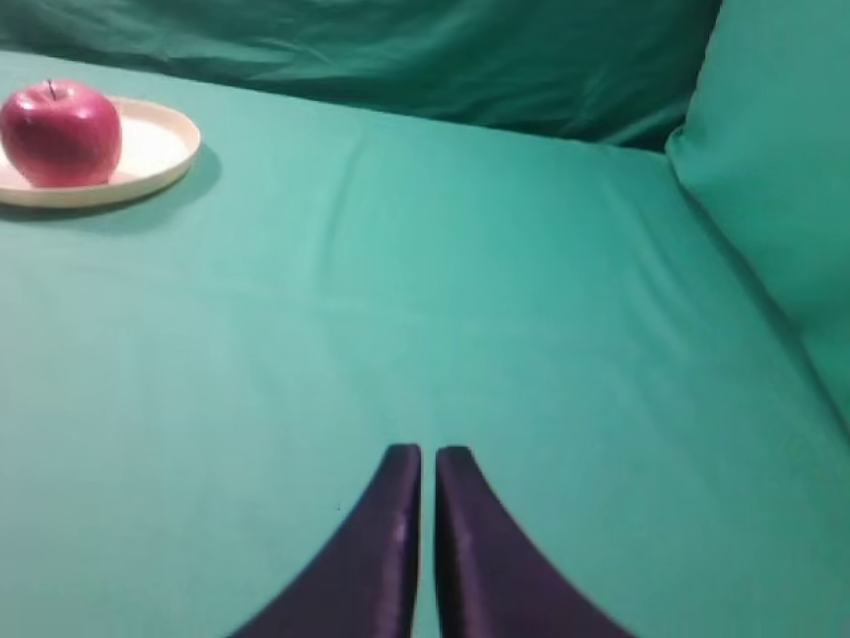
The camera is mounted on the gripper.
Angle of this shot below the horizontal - 37 deg
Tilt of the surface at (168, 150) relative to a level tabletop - 3 deg
